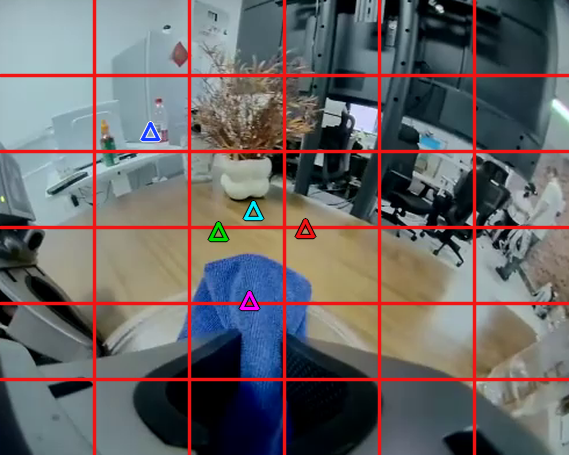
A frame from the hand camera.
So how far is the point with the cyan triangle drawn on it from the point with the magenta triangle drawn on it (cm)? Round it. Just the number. 24
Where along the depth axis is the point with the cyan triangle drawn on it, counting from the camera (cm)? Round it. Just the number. 33
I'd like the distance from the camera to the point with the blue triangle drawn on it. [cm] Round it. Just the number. 96
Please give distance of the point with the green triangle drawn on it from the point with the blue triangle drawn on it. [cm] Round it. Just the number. 128
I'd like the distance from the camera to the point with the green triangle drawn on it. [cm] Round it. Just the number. 26
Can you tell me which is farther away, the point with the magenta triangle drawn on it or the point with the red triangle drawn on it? point with the red triangle drawn on it
